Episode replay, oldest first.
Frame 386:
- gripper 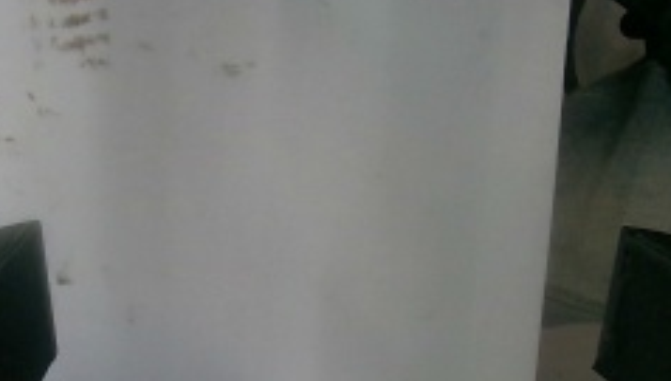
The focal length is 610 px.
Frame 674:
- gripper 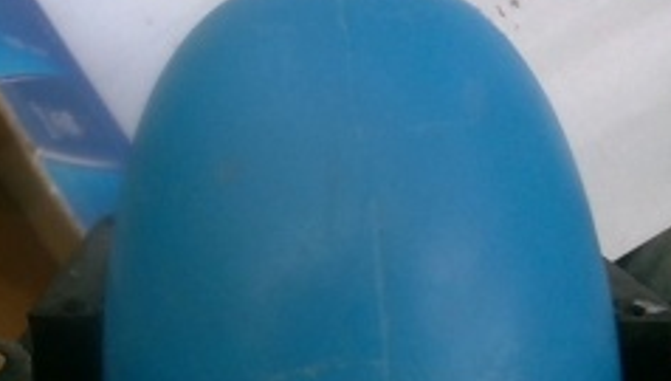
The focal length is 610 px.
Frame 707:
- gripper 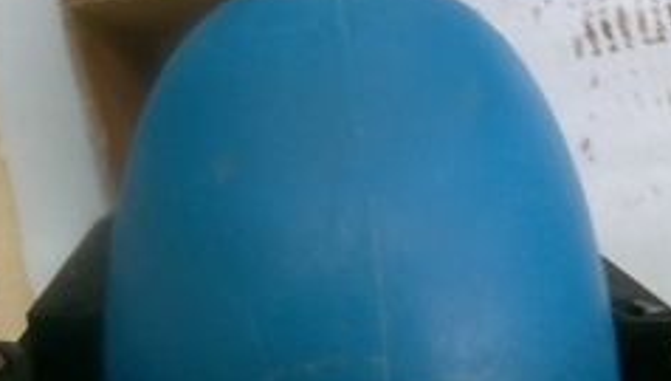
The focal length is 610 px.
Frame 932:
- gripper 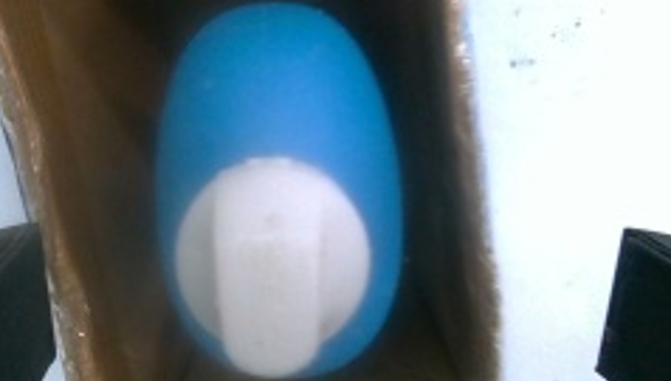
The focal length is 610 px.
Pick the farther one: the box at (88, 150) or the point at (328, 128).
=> box at (88, 150)
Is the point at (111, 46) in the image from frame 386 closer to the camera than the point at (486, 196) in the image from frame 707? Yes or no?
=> no
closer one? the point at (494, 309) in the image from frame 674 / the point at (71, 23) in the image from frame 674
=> point at (494, 309) in the image from frame 674
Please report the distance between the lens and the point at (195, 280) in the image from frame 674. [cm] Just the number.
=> 7
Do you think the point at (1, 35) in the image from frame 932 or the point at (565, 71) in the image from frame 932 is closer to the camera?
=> point at (1, 35) in the image from frame 932
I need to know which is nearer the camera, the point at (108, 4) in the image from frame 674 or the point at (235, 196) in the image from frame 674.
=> point at (235, 196) in the image from frame 674
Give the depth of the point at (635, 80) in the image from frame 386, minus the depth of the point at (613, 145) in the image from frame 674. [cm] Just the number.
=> 7
